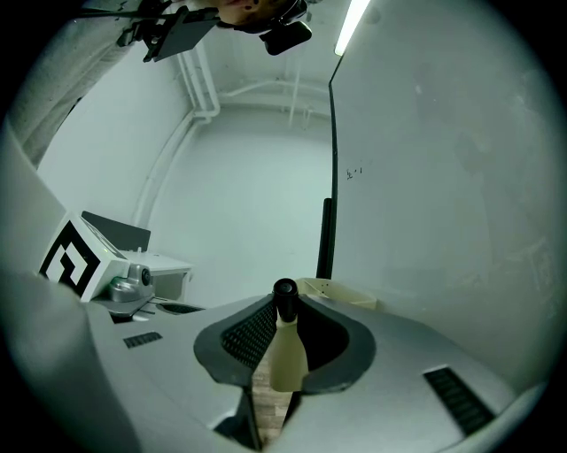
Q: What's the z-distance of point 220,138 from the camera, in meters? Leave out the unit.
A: 1.72
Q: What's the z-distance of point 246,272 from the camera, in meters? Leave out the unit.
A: 1.39
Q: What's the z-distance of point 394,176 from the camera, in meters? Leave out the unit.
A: 0.12
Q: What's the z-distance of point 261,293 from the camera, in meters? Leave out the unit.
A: 1.36
